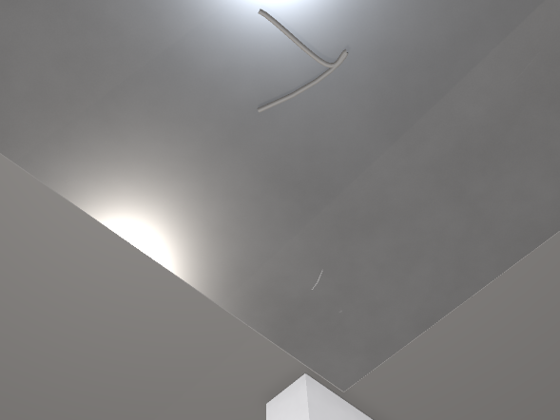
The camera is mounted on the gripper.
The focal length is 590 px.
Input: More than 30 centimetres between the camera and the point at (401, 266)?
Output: yes
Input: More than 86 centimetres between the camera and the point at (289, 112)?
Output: no
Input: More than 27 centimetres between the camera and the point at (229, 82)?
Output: yes
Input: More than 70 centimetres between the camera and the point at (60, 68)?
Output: no
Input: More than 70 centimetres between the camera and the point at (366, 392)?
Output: yes
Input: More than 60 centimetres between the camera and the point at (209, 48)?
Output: no
